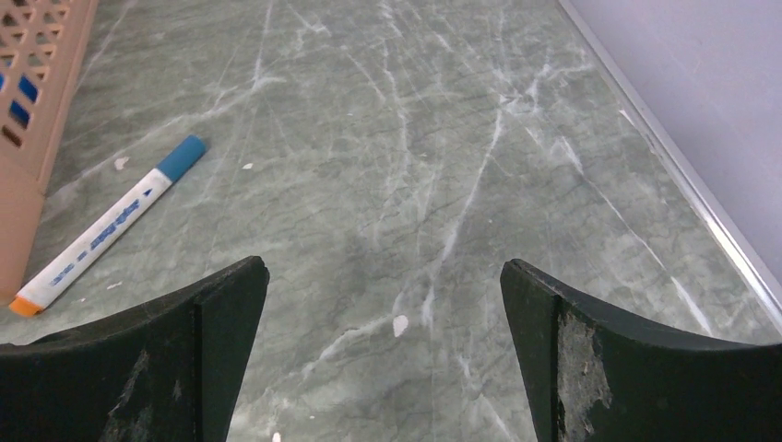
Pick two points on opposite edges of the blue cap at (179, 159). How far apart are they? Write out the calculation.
True size ≈ 2.9 cm
Opposite edges: (165, 174), (200, 140)
Size in the image = √((200 - 165)² + (174 - 140)²) = 49 px
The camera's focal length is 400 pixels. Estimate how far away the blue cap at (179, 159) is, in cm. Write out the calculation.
Distance = focal length · true size / size in the image = 400 · 2.9 / 49 = 23.7 cm
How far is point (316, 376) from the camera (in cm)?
18.7
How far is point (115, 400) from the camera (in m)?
0.071
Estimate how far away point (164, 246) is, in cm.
21.5
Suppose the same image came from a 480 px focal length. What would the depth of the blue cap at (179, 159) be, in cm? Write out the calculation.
Distance = focal length · true size / size in the image = 480 · 2.9 / 49 = 28.4 cm
